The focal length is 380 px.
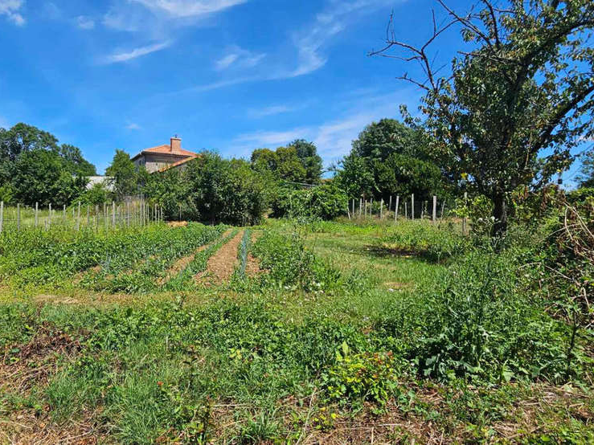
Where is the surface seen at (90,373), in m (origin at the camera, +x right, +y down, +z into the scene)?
(-1.75, 1.29, 3.00)

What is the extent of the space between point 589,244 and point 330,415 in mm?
4387

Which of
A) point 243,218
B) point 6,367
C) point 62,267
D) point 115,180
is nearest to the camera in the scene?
point 6,367

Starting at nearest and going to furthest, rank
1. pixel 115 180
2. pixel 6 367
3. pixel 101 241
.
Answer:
1. pixel 6 367
2. pixel 101 241
3. pixel 115 180

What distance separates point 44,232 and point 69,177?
28.8 meters

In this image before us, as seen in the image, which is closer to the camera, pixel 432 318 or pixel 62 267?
pixel 432 318

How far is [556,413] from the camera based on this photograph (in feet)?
9.65

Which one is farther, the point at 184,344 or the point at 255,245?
the point at 255,245

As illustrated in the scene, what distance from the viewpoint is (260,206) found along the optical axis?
92.5ft

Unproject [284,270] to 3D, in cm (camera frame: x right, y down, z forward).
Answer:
(-30, 94, 760)

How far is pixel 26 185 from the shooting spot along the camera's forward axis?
3419cm

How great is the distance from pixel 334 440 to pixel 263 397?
56cm

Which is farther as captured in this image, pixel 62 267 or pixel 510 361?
pixel 62 267

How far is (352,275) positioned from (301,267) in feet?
3.24

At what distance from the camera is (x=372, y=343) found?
12.8 ft

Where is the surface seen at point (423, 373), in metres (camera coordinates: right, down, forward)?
(1.04, 1.31, 3.57)

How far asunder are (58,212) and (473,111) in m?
33.4

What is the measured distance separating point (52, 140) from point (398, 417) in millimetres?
64181

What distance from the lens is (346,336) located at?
3.92 metres

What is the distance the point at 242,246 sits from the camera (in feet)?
45.6

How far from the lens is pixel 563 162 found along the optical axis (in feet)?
32.4

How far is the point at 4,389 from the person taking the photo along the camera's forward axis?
108 inches

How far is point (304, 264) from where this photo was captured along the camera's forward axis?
7.60 m
